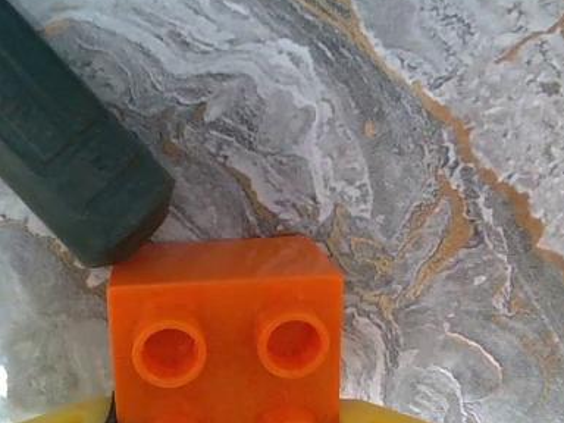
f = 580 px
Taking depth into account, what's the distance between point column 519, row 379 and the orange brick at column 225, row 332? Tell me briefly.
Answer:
Straight line: 2.6 inches.
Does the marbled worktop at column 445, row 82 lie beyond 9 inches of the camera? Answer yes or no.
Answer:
no
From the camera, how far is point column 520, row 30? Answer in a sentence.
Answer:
Its depth is about 3.8 inches.
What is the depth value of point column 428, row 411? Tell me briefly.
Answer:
Looks like 4.4 inches.
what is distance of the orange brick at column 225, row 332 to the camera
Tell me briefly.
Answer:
3.0 inches, roughly.
